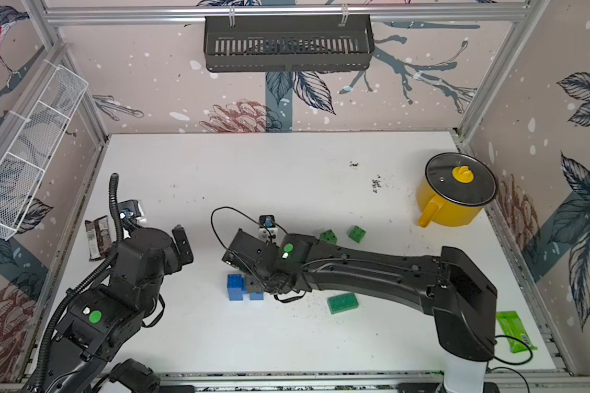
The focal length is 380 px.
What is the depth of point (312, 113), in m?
1.23
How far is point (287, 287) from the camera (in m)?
0.57
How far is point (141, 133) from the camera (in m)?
1.27
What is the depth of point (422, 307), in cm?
47.3
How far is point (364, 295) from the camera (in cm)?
52.7
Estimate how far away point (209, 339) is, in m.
0.84
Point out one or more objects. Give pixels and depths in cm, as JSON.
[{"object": "yellow pot with lid", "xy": [455, 188], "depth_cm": 94.8}]
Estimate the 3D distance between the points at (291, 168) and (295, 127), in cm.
17.8
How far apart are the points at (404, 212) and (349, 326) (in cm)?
35.4
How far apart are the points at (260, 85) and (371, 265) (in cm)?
75.1
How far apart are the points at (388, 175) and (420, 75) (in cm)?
31.0
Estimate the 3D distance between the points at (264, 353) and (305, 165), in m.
0.53
